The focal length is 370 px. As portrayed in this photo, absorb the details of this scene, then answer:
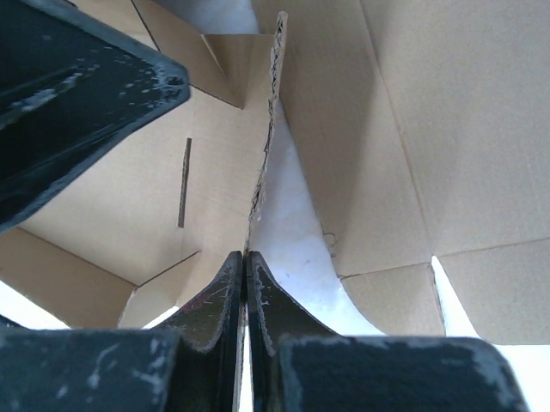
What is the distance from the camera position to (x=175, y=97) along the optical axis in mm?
125

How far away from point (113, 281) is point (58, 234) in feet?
0.243

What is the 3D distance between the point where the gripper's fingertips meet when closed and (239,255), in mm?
14

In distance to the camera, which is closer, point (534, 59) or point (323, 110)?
point (534, 59)

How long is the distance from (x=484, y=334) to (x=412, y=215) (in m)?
0.082

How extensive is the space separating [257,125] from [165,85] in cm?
12.0

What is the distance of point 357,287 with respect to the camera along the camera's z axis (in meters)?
0.243

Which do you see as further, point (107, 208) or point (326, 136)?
point (107, 208)

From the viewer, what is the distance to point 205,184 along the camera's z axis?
262 mm

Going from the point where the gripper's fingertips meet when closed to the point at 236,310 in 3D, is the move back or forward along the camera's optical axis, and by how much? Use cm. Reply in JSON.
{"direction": "back", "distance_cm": 6.2}

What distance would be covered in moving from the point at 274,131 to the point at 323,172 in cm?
4.1

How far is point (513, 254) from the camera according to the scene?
0.206 meters

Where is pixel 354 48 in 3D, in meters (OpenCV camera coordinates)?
(0.046, -0.091, 0.216)

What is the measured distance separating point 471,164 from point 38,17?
0.204 m

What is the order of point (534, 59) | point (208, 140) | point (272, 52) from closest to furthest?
1. point (534, 59)
2. point (272, 52)
3. point (208, 140)

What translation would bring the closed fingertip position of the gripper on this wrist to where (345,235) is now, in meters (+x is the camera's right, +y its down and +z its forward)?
(0.056, -0.003, 0.091)

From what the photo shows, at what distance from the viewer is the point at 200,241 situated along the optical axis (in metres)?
0.273

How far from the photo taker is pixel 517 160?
198 mm

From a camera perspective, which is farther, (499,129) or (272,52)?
(272,52)

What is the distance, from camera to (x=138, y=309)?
27.6 cm

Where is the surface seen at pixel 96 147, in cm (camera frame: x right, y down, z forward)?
(-5.4, -1.8, 10.9)

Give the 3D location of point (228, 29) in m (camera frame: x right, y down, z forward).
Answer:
(-0.031, -0.115, 0.240)

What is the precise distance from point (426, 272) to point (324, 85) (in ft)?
0.420

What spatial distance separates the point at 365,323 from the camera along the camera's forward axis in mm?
247

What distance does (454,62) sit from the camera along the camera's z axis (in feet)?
0.654

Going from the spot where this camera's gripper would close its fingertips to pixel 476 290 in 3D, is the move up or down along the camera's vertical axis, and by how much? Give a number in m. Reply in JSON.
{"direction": "down", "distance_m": 0.027}

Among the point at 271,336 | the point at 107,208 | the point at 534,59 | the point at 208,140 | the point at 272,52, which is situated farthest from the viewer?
the point at 107,208
